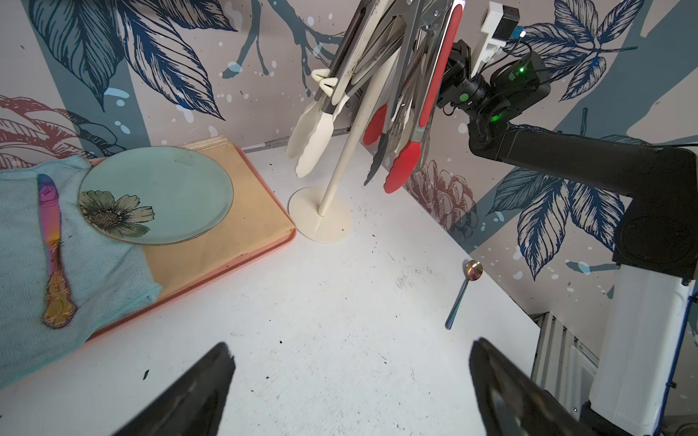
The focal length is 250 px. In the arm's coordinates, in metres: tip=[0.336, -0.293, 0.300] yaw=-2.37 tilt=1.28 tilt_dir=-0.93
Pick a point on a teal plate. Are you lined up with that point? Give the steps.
Teal plate: pixel (156, 196)
Spot straight below the gripper: (253, 434)
Offset right in the picture ≈ -0.224 m
Offset up in the picture ≈ 0.268 m
Picture right, in the arm's axes = (cos(yaw), sin(yaw)) = (cos(-2.37), sin(-2.37)) = (-0.717, -0.697)
Picture up, in the arm's axes = (-sin(yaw), cos(yaw)) = (0.697, -0.717)
Move = offset right × picture right + offset up × picture up = -0.224 × (-0.717, -0.697) + 0.268 × (0.697, -0.717) = (0.347, -0.036) m
Goal = tip + move = (0.336, -0.293) + (0.347, -0.036) = (0.683, -0.329) m
Length of the move = √(0.347² + (-0.036)²) = 0.349 m
Lined up (within 0.02 m)? 0.349 ≥ 0.02, so no
